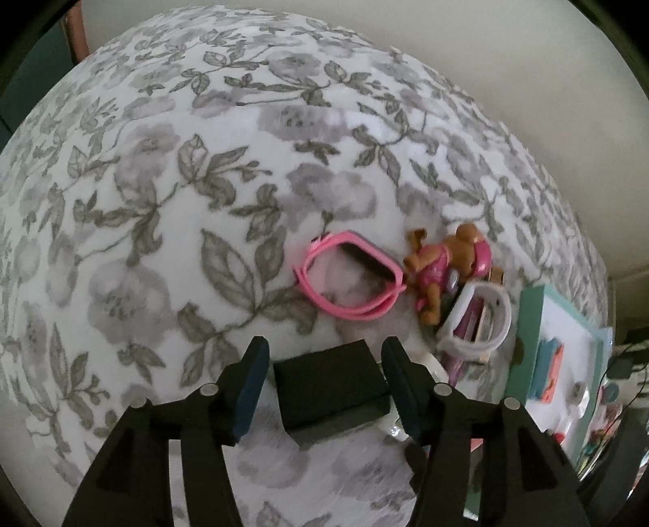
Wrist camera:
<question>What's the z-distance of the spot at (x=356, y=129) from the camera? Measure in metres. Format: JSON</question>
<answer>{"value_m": 0.190}</answer>
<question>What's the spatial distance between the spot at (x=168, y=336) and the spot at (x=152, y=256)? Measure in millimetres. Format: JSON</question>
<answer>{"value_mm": 54}</answer>
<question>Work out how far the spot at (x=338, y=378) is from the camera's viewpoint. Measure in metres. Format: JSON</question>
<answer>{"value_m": 0.119}</answer>
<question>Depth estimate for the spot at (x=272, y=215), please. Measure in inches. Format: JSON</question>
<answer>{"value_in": 6.3}</answer>
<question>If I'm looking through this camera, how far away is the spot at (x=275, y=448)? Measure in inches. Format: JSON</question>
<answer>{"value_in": 5.0}</answer>
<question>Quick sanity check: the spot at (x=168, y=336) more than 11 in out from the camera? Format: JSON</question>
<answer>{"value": false}</answer>
